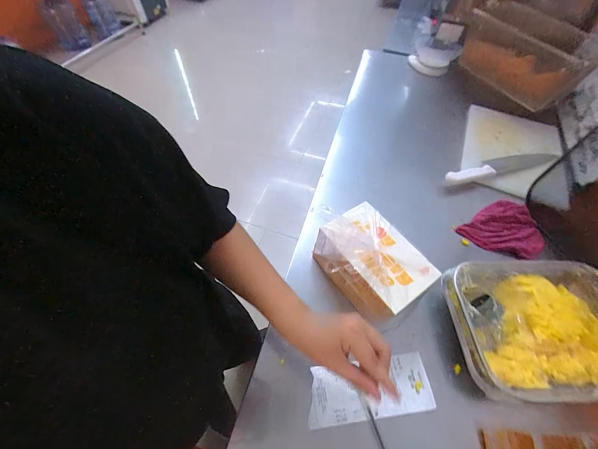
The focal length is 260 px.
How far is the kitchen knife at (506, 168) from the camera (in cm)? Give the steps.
Edge pixels: (446, 183), (554, 154)
Actual size across the line of sight ≈ 28.3 cm
Size in the image = √((554 − 446)² + (183 − 154)²) = 112 px
Distance from the camera = focal length × actual size / size in the image = 260 × 28.3 / 112 = 65.7 cm
